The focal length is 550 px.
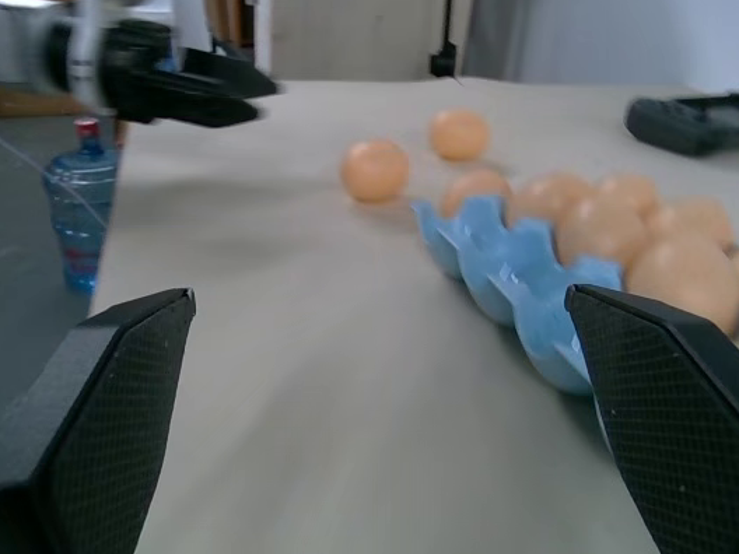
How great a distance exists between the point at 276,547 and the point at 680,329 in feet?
0.416

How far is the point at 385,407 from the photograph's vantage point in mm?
208

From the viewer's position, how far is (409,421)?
203 millimetres

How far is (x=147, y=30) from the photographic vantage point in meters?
0.335

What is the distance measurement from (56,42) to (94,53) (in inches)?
1.15

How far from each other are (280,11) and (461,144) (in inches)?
27.07

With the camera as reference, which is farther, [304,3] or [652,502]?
[304,3]

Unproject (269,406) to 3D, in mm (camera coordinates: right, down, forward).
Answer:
(-37, 47, 204)

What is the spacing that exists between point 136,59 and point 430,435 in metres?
0.277

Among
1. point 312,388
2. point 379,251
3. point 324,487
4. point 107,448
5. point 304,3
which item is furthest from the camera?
point 304,3

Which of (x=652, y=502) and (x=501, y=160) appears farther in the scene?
(x=501, y=160)

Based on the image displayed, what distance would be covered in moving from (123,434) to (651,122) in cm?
60.3

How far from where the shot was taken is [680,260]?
0.226 m

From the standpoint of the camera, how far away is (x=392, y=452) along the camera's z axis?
190 millimetres

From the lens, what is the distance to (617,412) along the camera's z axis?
0.087 metres

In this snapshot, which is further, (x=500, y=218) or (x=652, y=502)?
(x=500, y=218)

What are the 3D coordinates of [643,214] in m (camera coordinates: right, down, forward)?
(0.147, -0.034, 0.298)

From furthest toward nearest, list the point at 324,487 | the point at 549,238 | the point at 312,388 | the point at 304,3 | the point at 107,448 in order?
1. the point at 304,3
2. the point at 549,238
3. the point at 312,388
4. the point at 324,487
5. the point at 107,448

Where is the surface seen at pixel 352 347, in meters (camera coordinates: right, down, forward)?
(-0.008, 0.030, 0.237)

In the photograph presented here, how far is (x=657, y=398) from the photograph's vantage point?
76mm

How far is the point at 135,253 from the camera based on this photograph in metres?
0.293

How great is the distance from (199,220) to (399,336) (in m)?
0.154

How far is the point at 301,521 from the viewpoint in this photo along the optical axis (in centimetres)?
16.5
